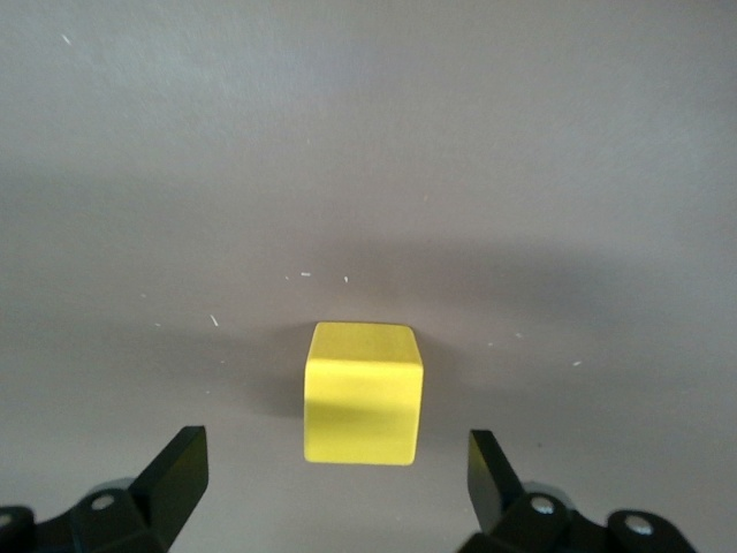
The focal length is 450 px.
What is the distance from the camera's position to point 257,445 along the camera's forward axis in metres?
0.253

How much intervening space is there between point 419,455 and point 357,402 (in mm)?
87

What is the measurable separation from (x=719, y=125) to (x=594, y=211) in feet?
0.222

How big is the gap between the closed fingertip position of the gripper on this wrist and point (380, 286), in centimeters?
8.7

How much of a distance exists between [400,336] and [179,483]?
120 mm

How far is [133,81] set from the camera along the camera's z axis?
0.203 m

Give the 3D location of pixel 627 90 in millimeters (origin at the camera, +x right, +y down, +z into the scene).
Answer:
(119, -87, 205)

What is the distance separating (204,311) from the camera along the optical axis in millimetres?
232

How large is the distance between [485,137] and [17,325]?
10.19 inches

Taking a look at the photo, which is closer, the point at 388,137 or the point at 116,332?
the point at 388,137

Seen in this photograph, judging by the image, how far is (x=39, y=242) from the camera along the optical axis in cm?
22.2

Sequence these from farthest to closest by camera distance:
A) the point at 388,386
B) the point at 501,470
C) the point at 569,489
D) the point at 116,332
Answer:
the point at 569,489
the point at 116,332
the point at 388,386
the point at 501,470

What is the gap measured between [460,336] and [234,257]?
4.88 inches

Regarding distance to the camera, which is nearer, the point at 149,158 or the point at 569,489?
the point at 149,158

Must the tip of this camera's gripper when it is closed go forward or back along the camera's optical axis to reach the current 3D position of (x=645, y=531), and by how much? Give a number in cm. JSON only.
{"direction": "back", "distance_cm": 7.1}

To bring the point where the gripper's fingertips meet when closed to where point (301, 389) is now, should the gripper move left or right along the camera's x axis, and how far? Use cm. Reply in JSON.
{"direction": "left", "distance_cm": 2.8}

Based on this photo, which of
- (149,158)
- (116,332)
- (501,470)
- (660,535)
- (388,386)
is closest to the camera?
(660,535)

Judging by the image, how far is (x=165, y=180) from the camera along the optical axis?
0.704 feet

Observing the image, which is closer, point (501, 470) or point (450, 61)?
point (501, 470)

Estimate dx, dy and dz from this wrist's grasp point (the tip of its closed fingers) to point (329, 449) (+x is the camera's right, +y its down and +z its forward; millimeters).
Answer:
(-8, 17, 34)

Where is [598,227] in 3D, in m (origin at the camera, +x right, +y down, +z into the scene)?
(0.113, -0.025, 0.221)

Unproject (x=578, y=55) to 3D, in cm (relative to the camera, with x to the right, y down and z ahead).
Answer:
(9.4, -10.1, 20.1)

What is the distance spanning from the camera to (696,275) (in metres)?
0.228

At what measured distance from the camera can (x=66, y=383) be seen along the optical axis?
0.242 meters

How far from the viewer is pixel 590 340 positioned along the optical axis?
0.237 meters

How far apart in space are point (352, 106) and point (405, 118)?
2.5cm

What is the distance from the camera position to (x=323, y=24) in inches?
7.76
